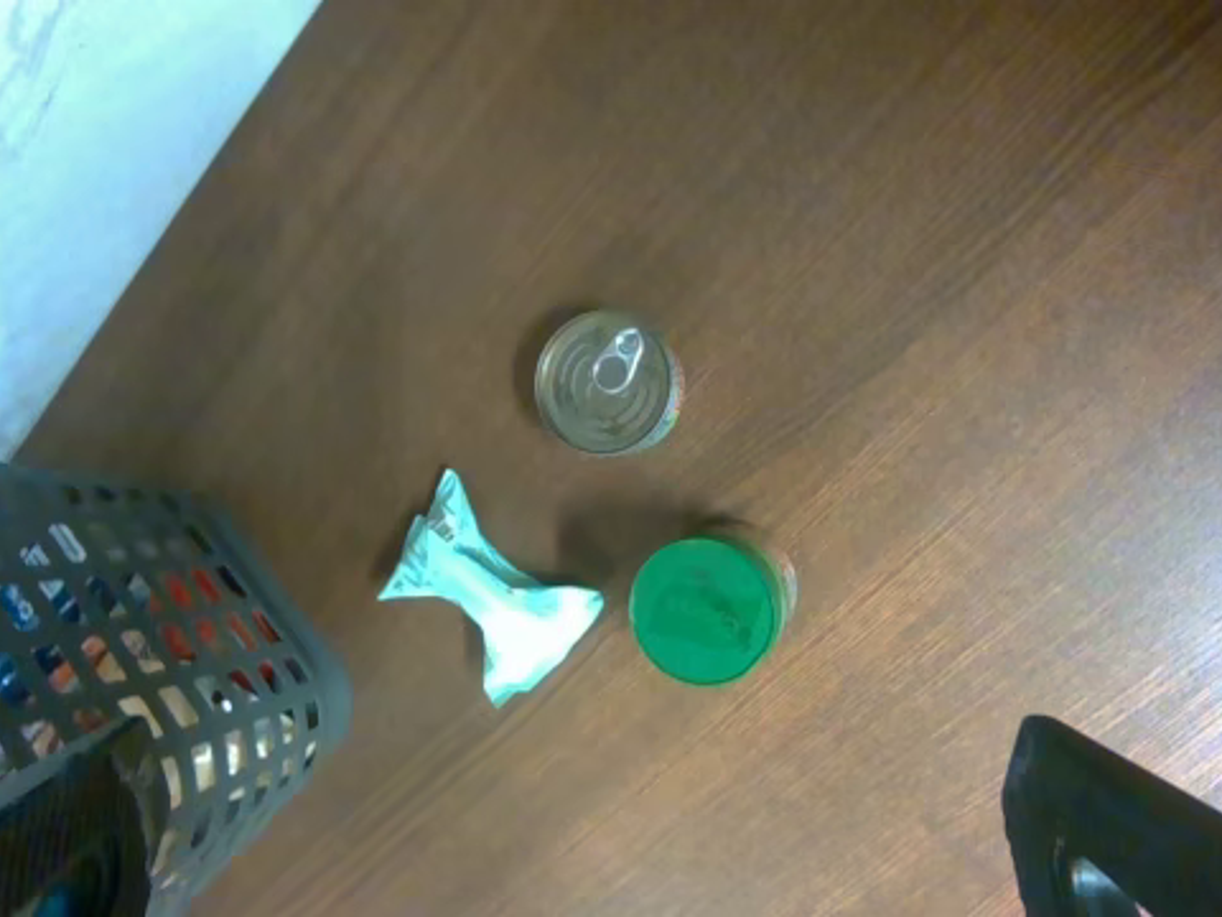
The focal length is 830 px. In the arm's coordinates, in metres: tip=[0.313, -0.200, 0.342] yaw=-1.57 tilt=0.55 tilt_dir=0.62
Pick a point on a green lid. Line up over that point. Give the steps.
Green lid: pixel (709, 612)
Where the gripper would land: (822, 530)
Error right in the image ~ -0.042 m
Error up in the image ~ -0.031 m
Image right, in the arm's axes = (cos(yaw), sin(yaw)) = (cos(-1.57), sin(-1.57)) = (0.001, -1.000)
Image up, in the arm's axes = (-sin(yaw), cos(yaw)) = (1.000, 0.001)
Move = error right * image right + error up * image up = -0.042 * (0.001, -1.000) + (-0.031) * (1.000, 0.001) = (-0.031, 0.042) m
New position = tip + move = (0.313, -0.200) + (-0.031, 0.042) = (0.282, -0.158) m
Length of the move = sqrt((-0.031)**2 + 0.042**2) = 0.052 m
Lined up before the move (within 0.02 m)? 0.052 >= 0.02, so no
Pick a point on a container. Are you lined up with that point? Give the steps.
Container: pixel (607, 368)
Where the gripper would land: (822, 530)
Error right in the image ~ -0.106 m
Error up in the image ~ 0.085 m
Image right, in the arm's axes = (cos(yaw), sin(yaw)) = (cos(-1.57), sin(-1.57)) = (0.001, -1.000)
Image up, in the arm's axes = (-sin(yaw), cos(yaw)) = (1.000, 0.001)
Move = error right * image right + error up * image up = -0.106 * (0.001, -1.000) + 0.085 * (1.000, 0.001) = (0.085, 0.106) m
New position = tip + move = (0.313, -0.200) + (0.085, 0.106) = (0.398, -0.094) m
Length of the move = sqrt(0.085**2 + 0.106**2) = 0.136 m
Lined up (within 0.02 m)? 0.136 >= 0.02, so no
